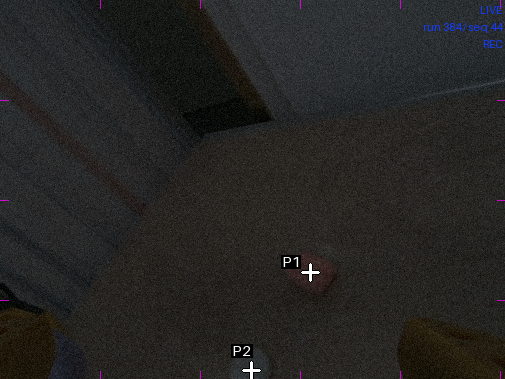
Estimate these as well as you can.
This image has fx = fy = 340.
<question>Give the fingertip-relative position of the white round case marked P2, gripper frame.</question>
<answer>2.7 cm to the right, 25.4 cm down and 19.5 cm forward.</answer>
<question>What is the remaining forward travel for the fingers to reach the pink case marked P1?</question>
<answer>27.3 cm.</answer>
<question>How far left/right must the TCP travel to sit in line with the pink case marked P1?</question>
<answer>10.1 cm to the right.</answer>
